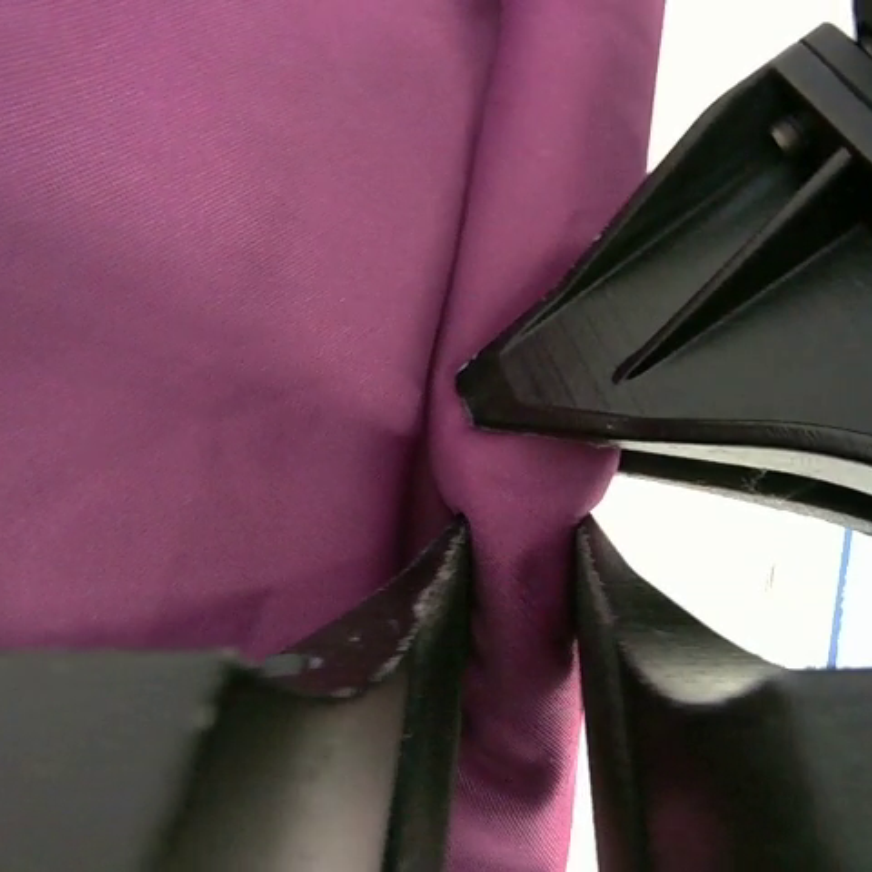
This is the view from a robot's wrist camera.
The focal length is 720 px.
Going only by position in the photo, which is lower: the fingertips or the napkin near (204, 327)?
The fingertips.
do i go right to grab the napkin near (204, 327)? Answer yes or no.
No.
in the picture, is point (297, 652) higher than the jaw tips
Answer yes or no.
No.
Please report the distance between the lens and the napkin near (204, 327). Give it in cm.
11.2
